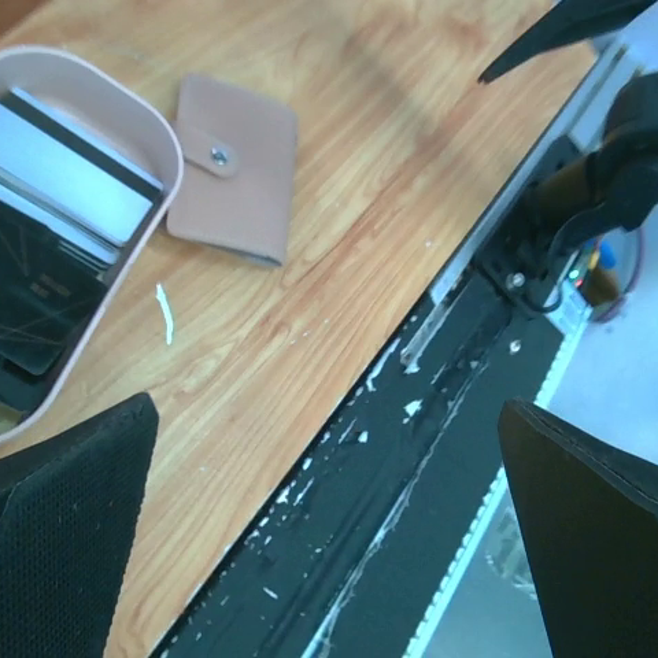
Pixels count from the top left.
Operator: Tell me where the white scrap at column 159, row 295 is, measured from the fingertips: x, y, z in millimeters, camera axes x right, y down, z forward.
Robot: (-92, -40, 174)
